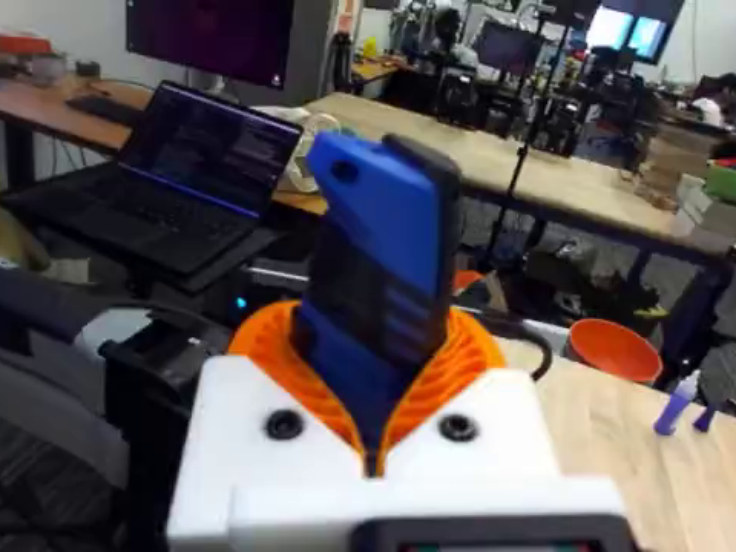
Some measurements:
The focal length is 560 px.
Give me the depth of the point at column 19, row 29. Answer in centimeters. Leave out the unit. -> 184.2
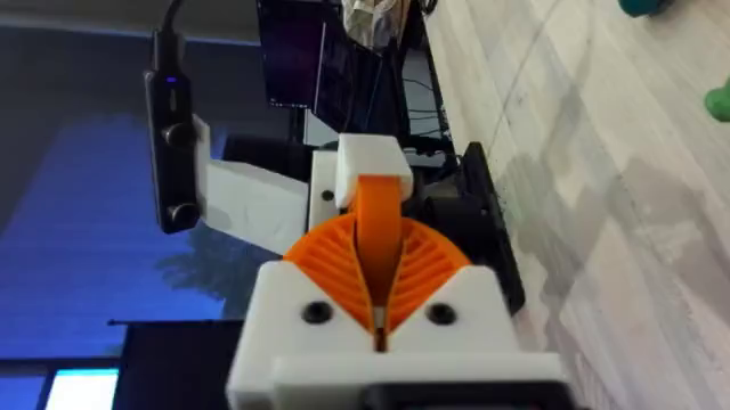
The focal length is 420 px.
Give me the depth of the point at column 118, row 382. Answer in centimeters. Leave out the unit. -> 163.7
